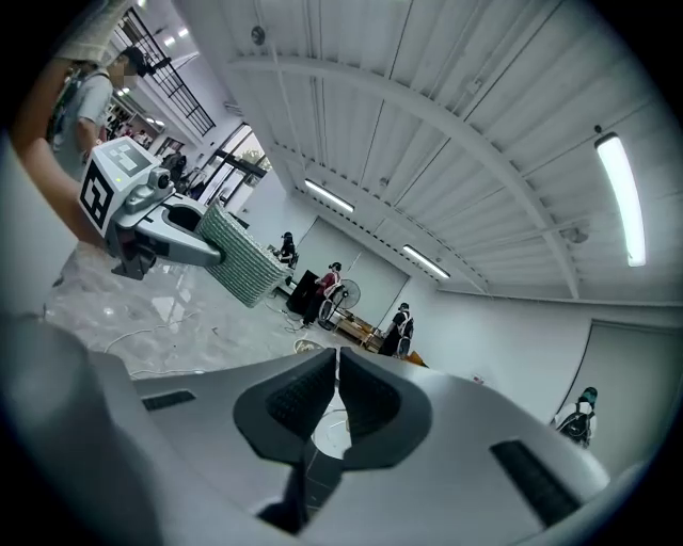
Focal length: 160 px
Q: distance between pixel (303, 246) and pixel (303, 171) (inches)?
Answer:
They're about 81.3 inches apart.
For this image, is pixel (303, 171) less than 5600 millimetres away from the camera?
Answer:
Yep
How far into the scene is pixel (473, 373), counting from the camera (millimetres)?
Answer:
About 1904 millimetres from the camera.
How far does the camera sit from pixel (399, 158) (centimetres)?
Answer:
It's roughly 164.6 centimetres from the lens.
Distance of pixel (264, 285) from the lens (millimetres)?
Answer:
That's 189 millimetres.
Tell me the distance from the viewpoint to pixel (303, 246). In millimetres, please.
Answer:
Somewhere near 4577 millimetres.
